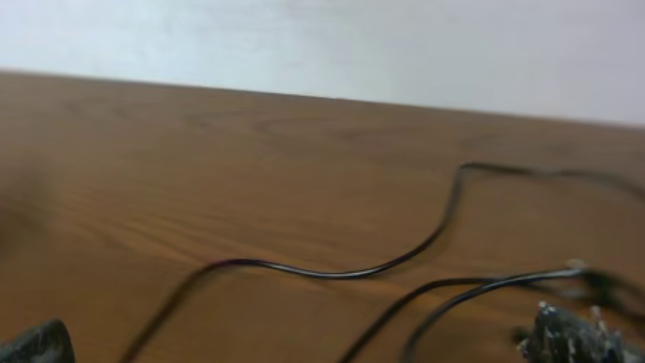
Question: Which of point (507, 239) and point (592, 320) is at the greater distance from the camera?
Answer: point (507, 239)

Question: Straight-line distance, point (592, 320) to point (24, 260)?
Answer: approx. 416 mm

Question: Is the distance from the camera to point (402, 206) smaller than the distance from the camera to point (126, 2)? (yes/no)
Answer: yes

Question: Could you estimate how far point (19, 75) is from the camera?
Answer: approx. 714 mm

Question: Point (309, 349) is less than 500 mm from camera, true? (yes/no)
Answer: yes

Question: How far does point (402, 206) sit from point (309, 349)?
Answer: approx. 174 mm

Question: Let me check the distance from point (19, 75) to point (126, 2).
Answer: approx. 260 mm

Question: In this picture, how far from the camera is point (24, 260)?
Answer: approx. 344 mm

